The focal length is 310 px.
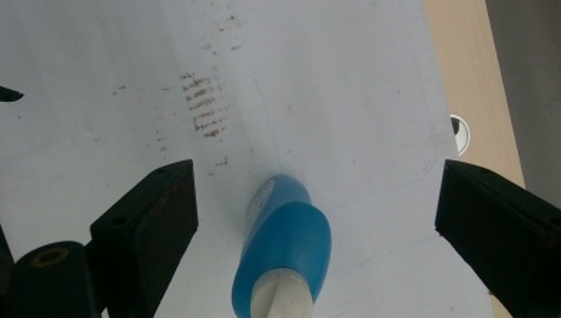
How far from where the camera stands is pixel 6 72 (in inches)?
12.69

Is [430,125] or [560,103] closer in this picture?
[430,125]

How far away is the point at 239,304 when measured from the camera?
0.185 meters

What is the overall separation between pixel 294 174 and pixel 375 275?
155mm

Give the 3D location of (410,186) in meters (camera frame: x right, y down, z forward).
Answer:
(0.151, 0.032, 0.358)

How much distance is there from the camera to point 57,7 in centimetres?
32.1

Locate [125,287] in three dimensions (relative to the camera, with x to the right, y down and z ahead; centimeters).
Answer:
(-3.3, 2.7, 6.7)

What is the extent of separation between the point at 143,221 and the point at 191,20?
31.3 centimetres

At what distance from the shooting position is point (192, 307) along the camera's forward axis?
13.87 inches

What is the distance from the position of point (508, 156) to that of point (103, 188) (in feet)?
1.579

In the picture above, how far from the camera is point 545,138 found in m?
1.086

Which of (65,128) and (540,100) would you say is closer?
(65,128)

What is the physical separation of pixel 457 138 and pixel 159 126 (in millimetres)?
348

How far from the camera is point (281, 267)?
169mm

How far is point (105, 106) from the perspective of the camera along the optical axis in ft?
1.084

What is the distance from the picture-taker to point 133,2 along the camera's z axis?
32.5 centimetres

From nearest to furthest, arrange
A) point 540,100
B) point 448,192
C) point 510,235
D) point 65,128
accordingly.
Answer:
point 510,235
point 448,192
point 65,128
point 540,100

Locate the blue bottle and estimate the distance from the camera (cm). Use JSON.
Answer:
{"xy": [285, 254], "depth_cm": 17.5}
